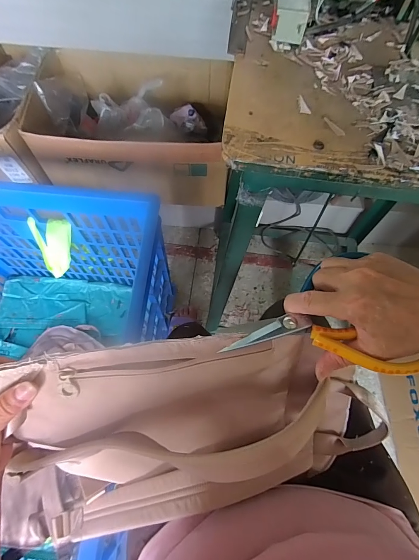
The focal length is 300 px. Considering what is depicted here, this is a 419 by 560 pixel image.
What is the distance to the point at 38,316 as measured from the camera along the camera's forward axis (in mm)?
1021

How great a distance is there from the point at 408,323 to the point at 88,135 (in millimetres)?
963

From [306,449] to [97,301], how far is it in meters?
0.863

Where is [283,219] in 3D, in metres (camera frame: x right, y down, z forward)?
(0.265, -0.216, 1.076)

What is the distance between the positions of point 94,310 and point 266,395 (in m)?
0.840

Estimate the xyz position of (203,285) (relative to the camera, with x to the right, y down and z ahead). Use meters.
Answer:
(-0.022, 0.020, 1.089)

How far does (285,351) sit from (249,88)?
12.87 inches

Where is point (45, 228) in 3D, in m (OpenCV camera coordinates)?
(-0.398, -0.125, 0.732)

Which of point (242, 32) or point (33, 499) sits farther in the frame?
point (33, 499)

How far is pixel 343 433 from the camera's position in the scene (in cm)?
35.3

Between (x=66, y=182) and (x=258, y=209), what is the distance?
65.5 centimetres

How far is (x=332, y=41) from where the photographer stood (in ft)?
1.391

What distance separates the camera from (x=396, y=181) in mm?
336

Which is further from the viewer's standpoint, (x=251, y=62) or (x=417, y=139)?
(x=251, y=62)

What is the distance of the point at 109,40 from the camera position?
0.577 metres

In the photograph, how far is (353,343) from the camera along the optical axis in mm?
250

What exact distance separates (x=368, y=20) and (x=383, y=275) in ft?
1.462

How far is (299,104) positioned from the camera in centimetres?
37.6

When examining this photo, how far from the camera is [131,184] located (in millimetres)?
863

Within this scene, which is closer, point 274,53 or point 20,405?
point 20,405

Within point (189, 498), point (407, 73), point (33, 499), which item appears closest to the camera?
point (189, 498)

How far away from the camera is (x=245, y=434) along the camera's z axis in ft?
1.190

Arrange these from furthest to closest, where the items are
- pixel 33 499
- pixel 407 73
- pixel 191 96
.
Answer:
pixel 191 96 → pixel 33 499 → pixel 407 73
